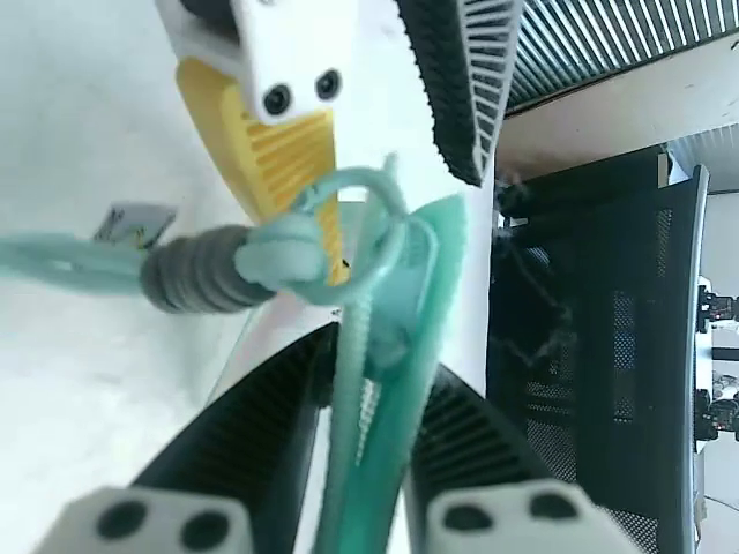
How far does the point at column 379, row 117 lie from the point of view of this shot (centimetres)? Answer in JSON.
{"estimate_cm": 44.9}
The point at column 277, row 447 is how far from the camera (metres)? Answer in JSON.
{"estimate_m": 0.096}
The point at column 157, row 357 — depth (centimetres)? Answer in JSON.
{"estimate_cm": 27.2}
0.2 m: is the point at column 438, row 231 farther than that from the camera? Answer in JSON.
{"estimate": false}
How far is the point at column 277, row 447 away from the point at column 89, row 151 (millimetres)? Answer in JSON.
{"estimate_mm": 216}
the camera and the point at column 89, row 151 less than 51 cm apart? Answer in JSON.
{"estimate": true}
